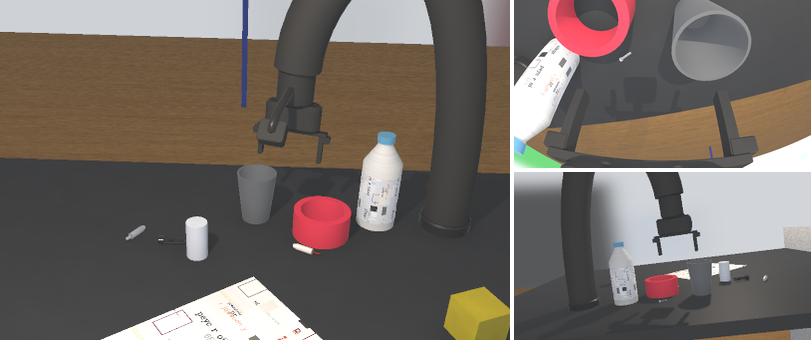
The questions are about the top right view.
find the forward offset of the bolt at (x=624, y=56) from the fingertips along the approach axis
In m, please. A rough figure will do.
0.11 meters or so.
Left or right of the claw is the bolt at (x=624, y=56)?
I'd say left.
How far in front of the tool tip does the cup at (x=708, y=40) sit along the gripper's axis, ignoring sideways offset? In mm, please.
88 millimeters more.
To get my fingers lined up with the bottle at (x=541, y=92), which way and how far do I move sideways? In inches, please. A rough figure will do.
Maybe 5 inches to the left.
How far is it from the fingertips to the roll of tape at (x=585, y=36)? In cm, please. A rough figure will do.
approx 14 centimeters
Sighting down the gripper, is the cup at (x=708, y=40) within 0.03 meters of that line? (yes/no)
No
